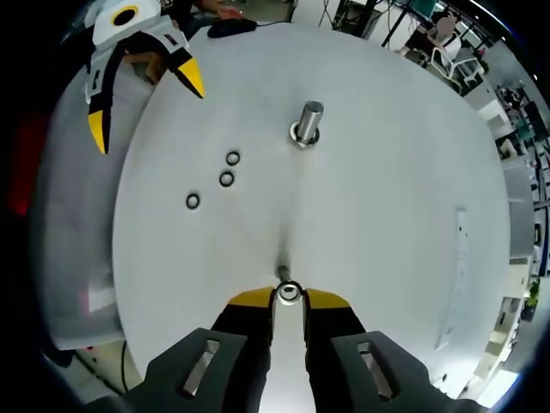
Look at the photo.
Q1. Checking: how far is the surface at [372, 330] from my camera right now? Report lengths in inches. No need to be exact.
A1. About 7 inches.

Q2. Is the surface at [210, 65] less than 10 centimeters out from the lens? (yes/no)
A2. no

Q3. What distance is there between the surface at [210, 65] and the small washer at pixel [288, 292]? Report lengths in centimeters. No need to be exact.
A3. Close to 35 centimeters.

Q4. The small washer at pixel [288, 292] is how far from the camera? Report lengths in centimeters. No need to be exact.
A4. Its depth is about 11 centimeters.

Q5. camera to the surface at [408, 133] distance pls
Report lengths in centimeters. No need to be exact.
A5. The depth is 24 centimeters.

